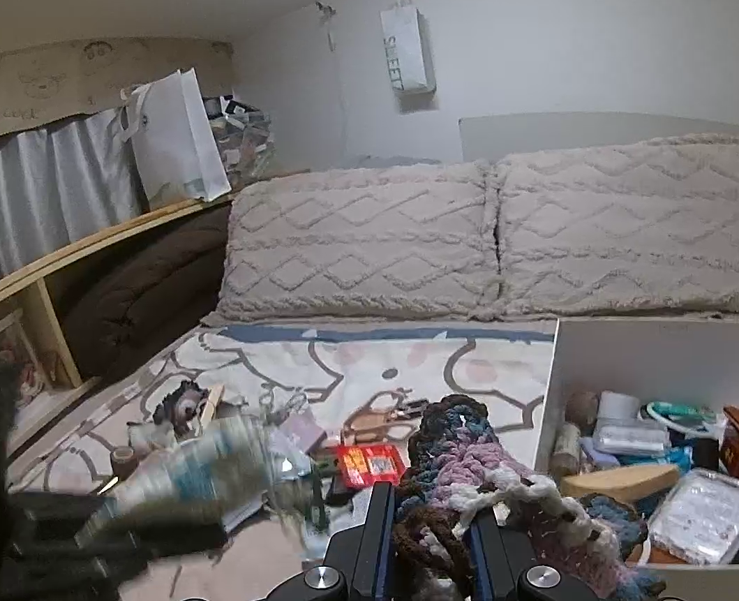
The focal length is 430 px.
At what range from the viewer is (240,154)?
1.18 meters

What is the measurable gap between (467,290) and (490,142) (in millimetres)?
656

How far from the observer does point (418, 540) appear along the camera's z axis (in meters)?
0.09

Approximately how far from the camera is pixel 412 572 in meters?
0.08

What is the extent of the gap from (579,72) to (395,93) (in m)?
0.58

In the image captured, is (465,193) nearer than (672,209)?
No

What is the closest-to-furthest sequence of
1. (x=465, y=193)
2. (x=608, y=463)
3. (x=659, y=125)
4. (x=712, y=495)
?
(x=712, y=495) < (x=608, y=463) < (x=465, y=193) < (x=659, y=125)

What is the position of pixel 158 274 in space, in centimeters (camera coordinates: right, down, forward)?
(-48.0, -7.7, 90.2)

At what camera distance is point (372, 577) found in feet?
0.23

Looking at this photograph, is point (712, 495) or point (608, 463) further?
point (608, 463)

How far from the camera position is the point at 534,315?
2.493ft

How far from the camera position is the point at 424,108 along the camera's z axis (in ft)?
4.24

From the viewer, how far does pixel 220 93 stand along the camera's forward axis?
150.3 centimetres

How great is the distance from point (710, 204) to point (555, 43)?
2.333 ft

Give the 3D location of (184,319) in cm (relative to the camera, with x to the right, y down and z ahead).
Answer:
(-44.6, 2.8, 97.4)

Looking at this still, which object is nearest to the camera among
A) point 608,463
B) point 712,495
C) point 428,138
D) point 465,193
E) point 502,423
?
point 712,495

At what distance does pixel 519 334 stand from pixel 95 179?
4.051 feet

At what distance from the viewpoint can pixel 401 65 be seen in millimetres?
1170

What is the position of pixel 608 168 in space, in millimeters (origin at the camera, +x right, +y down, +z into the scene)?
(473, -295, 764)

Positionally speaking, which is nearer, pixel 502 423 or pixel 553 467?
pixel 553 467

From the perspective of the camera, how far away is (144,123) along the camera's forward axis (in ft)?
3.35

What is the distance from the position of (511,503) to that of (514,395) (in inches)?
17.41

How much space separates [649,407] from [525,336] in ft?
0.84
